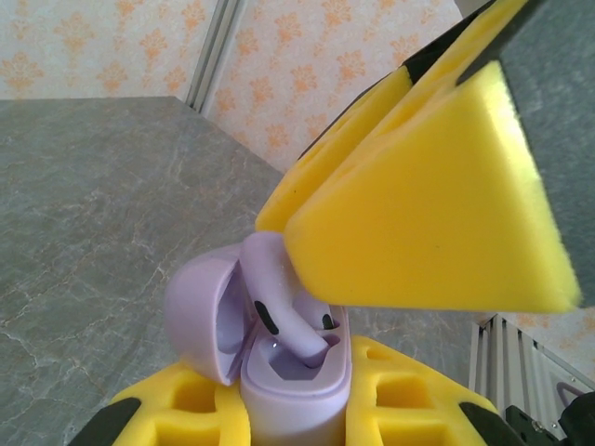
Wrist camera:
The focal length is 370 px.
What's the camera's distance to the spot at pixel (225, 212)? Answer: 51.4 cm.
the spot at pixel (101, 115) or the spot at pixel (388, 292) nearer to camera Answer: The spot at pixel (388, 292).
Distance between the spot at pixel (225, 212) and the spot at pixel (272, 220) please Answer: 44.1 cm.
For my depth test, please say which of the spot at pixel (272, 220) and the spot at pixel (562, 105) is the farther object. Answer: The spot at pixel (272, 220).
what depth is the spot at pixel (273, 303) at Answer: 6.9 cm.
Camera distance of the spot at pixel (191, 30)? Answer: 68.2 cm.
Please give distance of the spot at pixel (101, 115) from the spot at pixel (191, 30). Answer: 25.2 cm.
